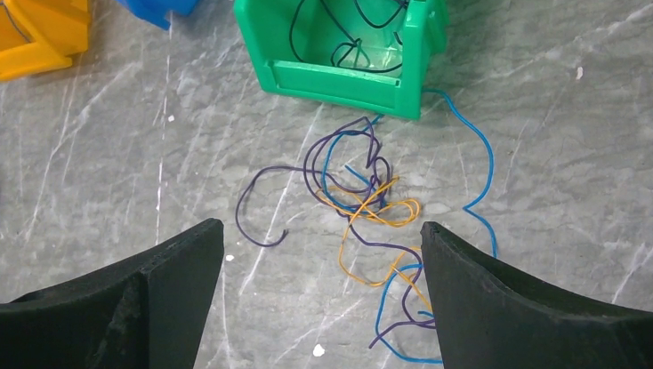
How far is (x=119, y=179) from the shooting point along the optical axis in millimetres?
388

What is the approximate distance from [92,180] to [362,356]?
0.323 meters

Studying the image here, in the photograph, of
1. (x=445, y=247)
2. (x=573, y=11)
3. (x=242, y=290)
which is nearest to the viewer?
(x=445, y=247)

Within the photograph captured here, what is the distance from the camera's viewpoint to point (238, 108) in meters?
0.334

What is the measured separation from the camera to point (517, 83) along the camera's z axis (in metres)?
0.248

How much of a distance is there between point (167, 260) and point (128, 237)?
321 mm

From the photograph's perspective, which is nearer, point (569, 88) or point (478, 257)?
point (478, 257)

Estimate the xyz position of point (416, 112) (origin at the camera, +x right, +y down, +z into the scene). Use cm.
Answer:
(5.6, -4.5, 23.8)

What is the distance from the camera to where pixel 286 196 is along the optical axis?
313 mm

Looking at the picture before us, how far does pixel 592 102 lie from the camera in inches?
9.08

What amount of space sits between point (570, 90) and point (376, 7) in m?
0.144

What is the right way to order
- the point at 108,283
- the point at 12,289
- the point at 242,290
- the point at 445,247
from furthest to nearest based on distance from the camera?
the point at 12,289
the point at 242,290
the point at 445,247
the point at 108,283

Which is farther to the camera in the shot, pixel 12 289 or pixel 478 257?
pixel 12 289

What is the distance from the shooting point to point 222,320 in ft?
1.098

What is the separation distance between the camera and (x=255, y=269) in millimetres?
323

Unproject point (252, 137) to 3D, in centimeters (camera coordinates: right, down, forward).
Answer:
(-6.3, -4.0, 32.7)

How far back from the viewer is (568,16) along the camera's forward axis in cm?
23.7

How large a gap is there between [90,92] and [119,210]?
132mm

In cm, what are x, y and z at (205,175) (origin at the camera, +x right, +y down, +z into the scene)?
(-10.8, -0.8, 34.6)

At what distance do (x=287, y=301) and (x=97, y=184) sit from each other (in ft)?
0.799

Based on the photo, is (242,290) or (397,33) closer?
(397,33)

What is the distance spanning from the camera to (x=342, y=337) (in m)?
0.292

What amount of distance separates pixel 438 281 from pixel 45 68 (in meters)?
0.451
